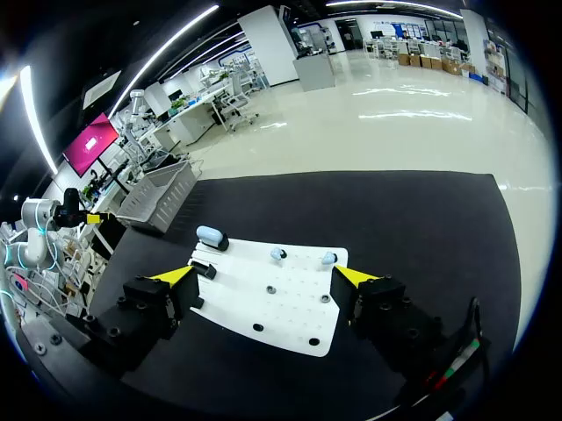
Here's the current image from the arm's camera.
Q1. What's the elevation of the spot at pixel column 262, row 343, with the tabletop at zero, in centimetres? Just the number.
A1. 0.0

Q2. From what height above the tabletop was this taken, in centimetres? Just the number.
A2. 25.6

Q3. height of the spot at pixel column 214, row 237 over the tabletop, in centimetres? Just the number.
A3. 4.5

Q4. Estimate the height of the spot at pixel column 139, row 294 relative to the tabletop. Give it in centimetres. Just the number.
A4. 21.1

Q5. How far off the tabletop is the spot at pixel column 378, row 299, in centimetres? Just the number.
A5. 16.3

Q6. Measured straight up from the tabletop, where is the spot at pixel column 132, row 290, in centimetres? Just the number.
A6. 21.4

